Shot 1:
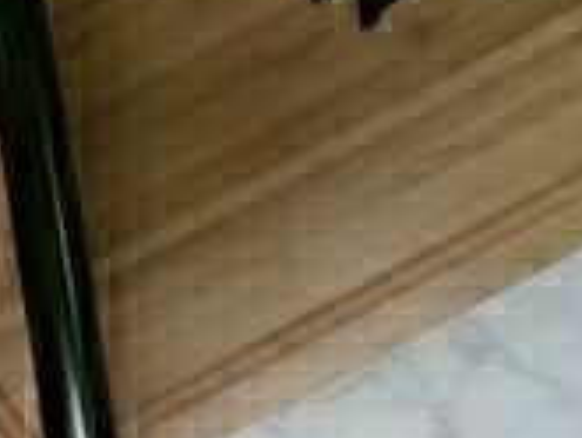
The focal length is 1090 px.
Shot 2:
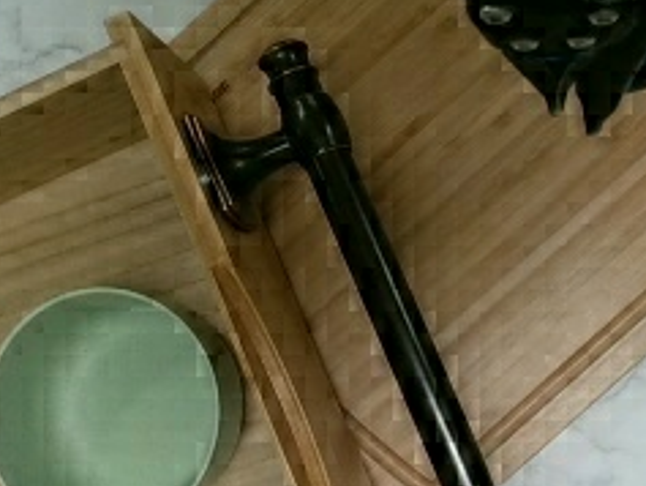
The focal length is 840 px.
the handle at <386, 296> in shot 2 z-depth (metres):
0.364
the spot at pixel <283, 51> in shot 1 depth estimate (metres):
0.404
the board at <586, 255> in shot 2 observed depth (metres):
0.422
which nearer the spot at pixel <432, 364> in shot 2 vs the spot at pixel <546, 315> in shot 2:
spot at pixel <432, 364> in shot 2
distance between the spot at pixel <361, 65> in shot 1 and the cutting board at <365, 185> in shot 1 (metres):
0.045
